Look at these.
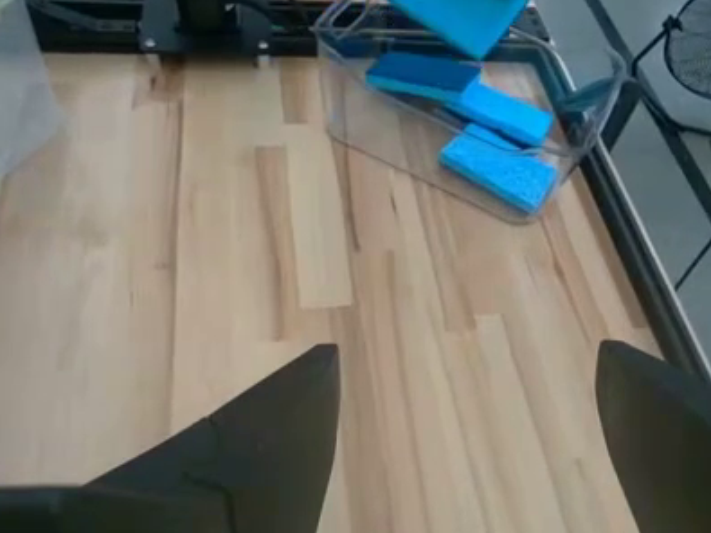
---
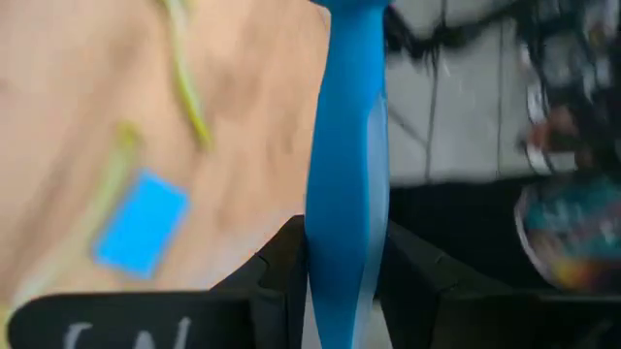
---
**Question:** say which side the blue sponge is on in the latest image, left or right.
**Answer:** left

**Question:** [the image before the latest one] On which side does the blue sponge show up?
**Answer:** right

